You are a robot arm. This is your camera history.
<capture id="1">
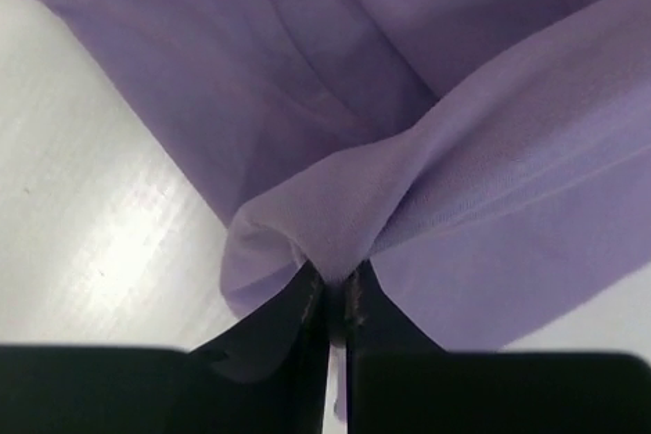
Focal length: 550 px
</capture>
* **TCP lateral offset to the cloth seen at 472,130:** 1.4 in to the right
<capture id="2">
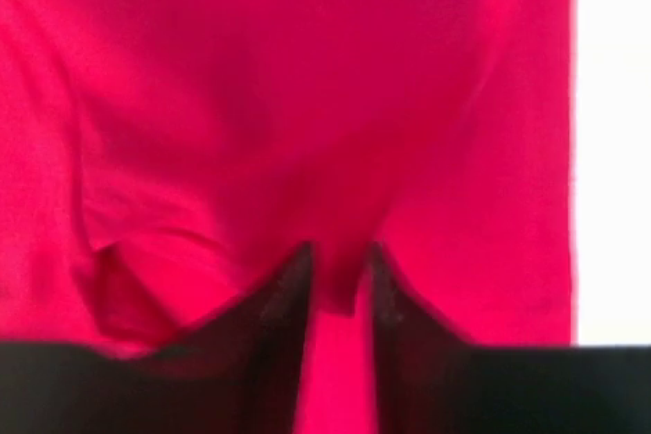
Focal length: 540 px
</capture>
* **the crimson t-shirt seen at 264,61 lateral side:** left
